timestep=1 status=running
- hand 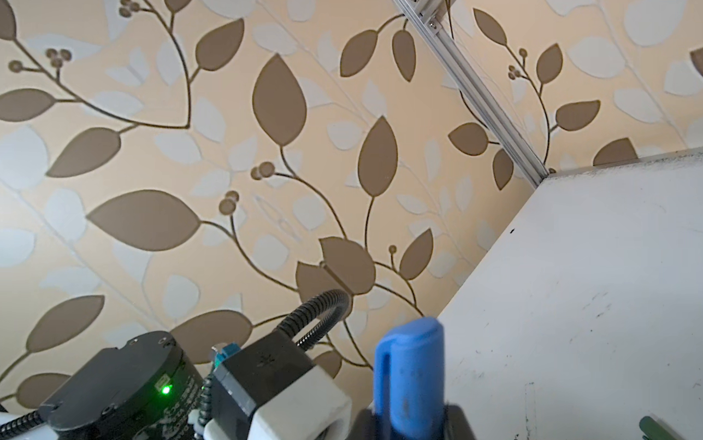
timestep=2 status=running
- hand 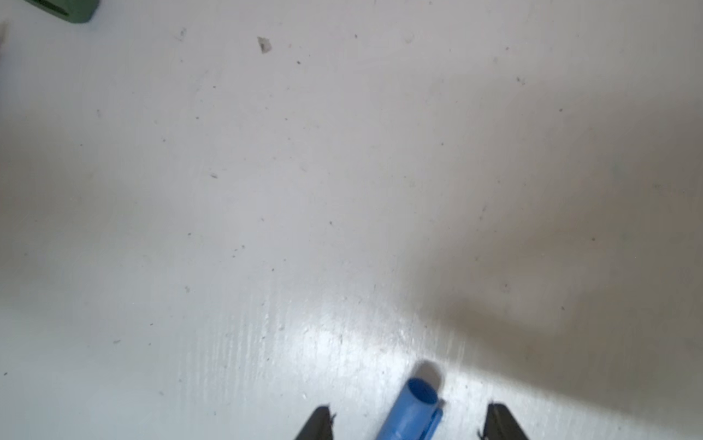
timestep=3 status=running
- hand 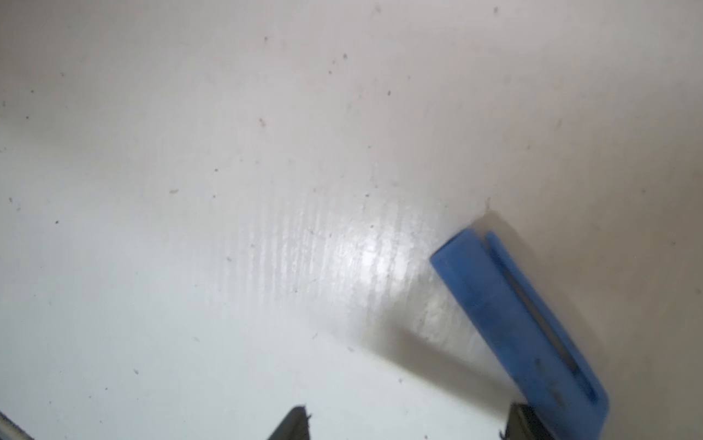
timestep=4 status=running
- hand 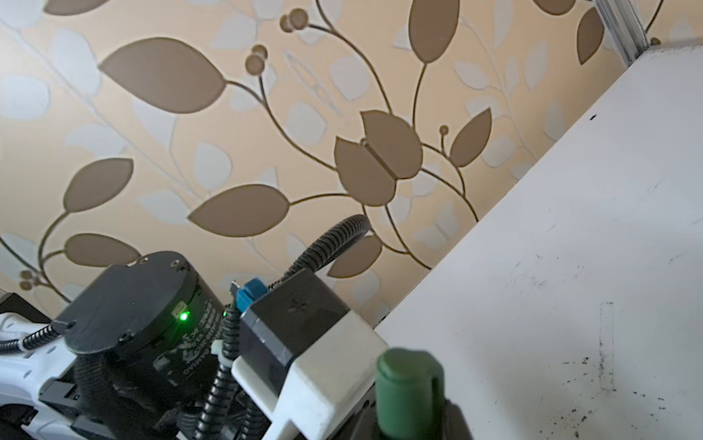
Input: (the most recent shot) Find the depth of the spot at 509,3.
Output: 579 millimeters
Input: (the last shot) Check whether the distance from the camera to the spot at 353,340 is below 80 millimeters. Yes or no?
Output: no
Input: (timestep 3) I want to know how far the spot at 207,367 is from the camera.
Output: 158 millimeters
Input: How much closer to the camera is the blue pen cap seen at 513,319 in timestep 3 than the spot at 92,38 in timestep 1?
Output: 569 millimeters
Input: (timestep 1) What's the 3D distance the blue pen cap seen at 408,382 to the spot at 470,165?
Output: 766 millimeters
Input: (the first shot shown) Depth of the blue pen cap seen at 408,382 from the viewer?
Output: 81 millimeters
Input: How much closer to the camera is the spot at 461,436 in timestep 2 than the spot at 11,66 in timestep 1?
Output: 509 millimeters
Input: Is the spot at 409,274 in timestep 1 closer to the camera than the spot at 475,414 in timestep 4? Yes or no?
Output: no
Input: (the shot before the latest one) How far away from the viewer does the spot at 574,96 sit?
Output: 73 millimeters
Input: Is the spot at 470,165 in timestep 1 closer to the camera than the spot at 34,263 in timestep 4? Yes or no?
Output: no
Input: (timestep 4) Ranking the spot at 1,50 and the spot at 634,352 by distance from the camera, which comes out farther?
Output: the spot at 1,50
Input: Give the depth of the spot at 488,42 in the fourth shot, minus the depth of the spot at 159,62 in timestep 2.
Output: 432 millimeters
